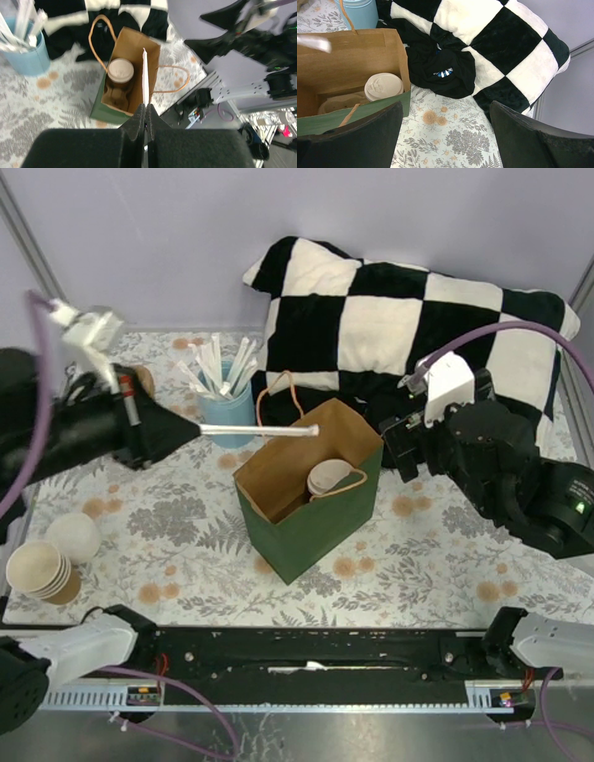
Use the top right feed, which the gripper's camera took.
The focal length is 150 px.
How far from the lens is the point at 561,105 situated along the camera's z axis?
586 millimetres

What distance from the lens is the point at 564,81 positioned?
0.627 meters

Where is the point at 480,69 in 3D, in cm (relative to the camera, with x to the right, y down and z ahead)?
(10.4, -5.0, 46.3)

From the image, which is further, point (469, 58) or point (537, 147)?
point (469, 58)

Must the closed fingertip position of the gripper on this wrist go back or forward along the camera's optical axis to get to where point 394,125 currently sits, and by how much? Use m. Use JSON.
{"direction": "back", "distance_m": 0.024}

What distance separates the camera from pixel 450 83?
18.35 inches

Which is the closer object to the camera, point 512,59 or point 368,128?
point 368,128

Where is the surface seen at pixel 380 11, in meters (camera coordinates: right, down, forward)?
(-0.222, -0.250, 0.503)

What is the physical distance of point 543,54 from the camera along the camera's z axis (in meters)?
0.449

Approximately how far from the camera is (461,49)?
466 mm

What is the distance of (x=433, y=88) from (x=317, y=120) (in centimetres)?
30.2

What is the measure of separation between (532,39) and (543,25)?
81 millimetres

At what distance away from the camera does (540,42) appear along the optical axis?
444 mm

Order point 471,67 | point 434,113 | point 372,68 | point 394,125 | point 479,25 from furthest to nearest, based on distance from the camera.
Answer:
point 434,113 > point 471,67 > point 479,25 > point 372,68 > point 394,125

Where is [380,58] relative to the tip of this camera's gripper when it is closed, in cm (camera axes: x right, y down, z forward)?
(-14.2, -7.7, 17.4)

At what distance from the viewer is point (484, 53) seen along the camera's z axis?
0.439 m

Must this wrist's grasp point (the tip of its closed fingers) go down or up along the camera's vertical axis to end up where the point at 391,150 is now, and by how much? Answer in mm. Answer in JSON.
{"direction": "down", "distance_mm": 33}

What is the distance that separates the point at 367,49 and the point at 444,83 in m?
0.237

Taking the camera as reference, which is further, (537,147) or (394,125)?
(394,125)

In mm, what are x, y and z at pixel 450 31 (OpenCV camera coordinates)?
(9, -163, 451)

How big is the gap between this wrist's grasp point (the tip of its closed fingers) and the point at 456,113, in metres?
0.377

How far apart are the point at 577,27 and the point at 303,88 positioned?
0.854m

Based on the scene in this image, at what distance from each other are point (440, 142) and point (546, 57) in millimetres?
413

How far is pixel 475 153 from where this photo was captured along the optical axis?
0.491 m

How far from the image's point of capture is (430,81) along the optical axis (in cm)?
45.5

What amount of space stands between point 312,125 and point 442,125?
338 mm

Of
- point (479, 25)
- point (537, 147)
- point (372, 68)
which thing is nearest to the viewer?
point (537, 147)
